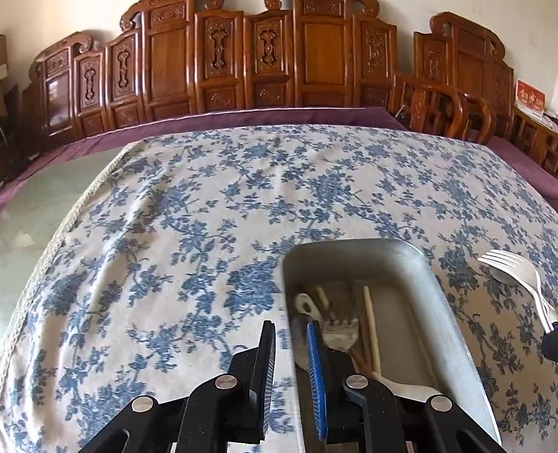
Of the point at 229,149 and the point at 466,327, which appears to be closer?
the point at 466,327

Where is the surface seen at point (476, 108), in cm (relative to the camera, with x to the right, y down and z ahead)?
(66.1, -43.7, 70.1)

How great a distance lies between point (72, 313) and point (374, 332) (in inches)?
12.16

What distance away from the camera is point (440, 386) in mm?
164

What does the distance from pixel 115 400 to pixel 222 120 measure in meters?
1.034

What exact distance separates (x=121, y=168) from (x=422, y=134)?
704 mm

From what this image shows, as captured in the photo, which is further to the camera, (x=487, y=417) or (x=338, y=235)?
(x=338, y=235)

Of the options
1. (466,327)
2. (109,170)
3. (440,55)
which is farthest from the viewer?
(440,55)

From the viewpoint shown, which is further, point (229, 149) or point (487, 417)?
point (229, 149)

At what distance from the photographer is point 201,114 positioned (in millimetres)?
1127

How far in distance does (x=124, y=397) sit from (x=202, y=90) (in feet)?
4.075

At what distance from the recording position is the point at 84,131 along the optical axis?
3.750 ft

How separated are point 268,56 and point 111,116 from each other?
32.04 inches

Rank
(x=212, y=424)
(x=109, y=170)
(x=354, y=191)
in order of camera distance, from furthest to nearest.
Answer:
(x=109, y=170)
(x=354, y=191)
(x=212, y=424)

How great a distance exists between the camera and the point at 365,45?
1.029 m

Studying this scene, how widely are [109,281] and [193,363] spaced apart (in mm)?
145

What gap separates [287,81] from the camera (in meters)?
1.113

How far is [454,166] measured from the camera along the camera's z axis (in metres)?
0.484

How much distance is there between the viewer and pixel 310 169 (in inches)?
17.22

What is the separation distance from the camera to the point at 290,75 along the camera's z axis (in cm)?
110.1

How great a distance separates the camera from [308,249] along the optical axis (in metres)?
0.223

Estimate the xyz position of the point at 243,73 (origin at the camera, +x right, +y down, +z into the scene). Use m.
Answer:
(-0.164, -0.692, 1.091)

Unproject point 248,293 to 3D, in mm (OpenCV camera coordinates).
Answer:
(-29, 62, 250)
